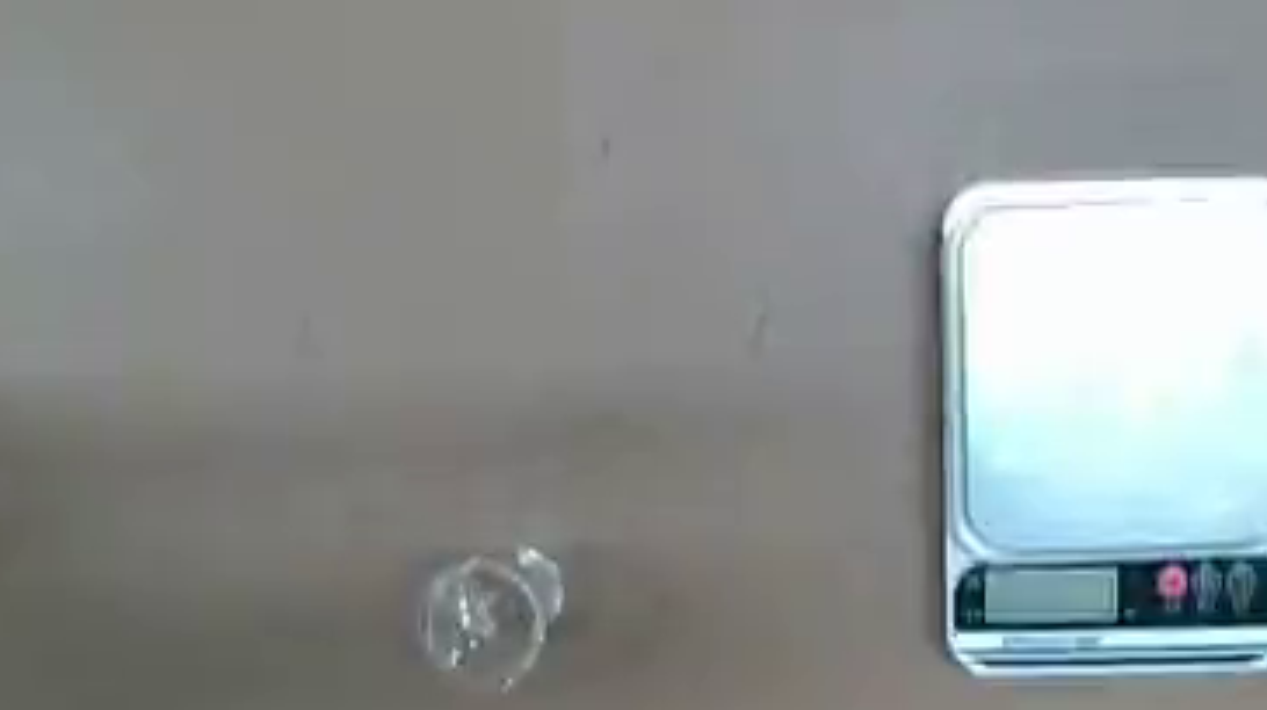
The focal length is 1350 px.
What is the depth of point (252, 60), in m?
0.56
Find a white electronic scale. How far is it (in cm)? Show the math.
Position in the image: (1126, 429)
Endpoints: (1122, 179), (1122, 673)
Size in pixels = 673 - 179 = 494 px
Physical size ≈ 20.5 cm
Distance from the camera = focal length × physical size / size in pixels = 1350 × 20.5 / 494 = 56.0 cm
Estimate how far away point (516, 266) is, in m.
0.56
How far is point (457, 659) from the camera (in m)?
0.58
